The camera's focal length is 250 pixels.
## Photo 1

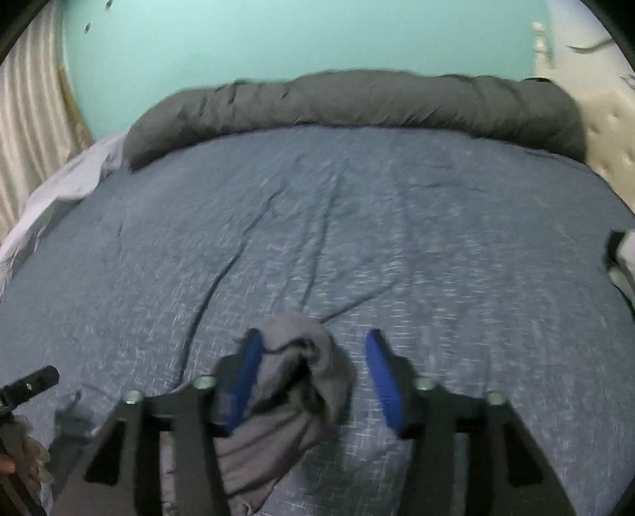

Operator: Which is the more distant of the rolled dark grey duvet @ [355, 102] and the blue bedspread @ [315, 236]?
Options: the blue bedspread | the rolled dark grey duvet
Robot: the rolled dark grey duvet
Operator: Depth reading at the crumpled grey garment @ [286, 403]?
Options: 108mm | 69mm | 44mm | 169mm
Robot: 169mm
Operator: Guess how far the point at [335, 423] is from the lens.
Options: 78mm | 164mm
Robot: 164mm
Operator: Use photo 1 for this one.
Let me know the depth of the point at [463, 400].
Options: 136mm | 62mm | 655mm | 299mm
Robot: 62mm
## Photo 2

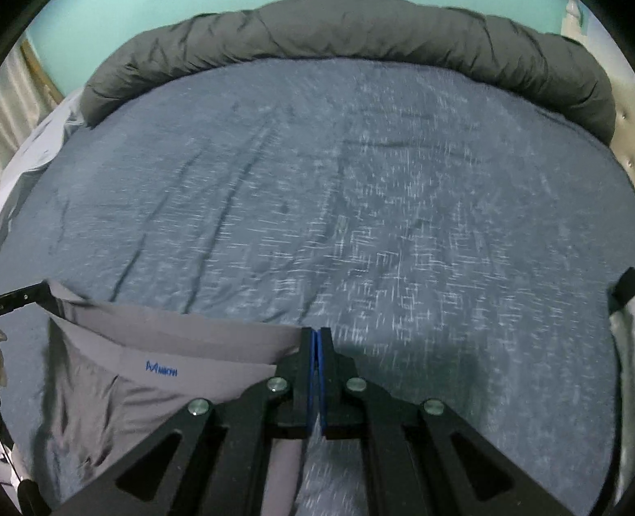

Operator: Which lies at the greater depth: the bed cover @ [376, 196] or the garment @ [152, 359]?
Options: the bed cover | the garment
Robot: the bed cover
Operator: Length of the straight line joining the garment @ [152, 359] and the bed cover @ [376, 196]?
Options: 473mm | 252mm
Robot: 252mm
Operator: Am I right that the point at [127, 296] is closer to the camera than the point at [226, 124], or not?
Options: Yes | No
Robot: Yes
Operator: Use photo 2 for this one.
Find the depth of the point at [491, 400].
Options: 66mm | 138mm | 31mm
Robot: 138mm
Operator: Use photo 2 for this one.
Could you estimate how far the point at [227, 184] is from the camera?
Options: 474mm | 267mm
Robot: 267mm
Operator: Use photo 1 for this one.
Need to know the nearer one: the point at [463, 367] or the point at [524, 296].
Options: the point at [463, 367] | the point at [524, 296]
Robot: the point at [463, 367]
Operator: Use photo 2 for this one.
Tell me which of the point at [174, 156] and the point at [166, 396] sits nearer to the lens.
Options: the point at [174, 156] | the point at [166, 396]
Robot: the point at [166, 396]
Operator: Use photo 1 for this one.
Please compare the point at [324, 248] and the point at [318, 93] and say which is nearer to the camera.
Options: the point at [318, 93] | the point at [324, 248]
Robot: the point at [324, 248]
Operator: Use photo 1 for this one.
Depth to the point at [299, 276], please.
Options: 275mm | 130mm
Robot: 275mm
